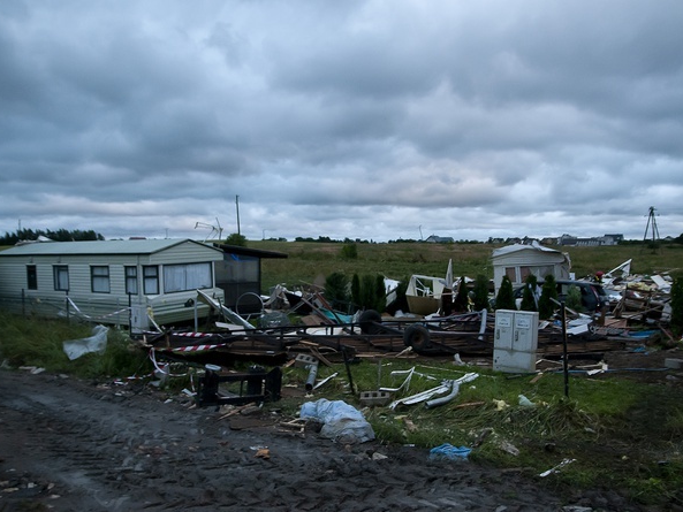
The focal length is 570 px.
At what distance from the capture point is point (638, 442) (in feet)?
22.3

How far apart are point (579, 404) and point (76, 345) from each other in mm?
10069

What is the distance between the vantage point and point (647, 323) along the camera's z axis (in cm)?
1643

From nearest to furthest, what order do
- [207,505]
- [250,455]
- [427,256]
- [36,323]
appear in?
1. [207,505]
2. [250,455]
3. [36,323]
4. [427,256]

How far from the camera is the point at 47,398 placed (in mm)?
9674

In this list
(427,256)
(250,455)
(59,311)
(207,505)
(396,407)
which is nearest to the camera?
(207,505)

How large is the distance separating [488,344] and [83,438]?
26.7 feet

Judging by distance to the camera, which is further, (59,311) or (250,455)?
(59,311)

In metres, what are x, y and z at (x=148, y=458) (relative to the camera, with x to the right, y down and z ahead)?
(-2.19, 2.30, 6.53)

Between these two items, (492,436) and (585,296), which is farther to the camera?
(585,296)

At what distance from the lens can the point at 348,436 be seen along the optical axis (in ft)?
23.2

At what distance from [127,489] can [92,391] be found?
518 cm

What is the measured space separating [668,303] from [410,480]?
47.6 ft

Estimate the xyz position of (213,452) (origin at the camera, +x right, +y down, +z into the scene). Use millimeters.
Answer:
(-1485, 2290, 6690)

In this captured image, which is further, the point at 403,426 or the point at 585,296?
the point at 585,296

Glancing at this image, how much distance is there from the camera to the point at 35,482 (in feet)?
19.0

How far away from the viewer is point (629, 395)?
8.56 meters

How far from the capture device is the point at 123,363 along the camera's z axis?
38.4 feet

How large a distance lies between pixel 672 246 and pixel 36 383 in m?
79.3

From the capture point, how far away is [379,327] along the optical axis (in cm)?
1394

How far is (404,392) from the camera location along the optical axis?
9.09 metres

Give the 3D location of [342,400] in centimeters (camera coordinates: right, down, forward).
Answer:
(2, 219, 863)

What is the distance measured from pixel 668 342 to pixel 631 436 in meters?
7.81
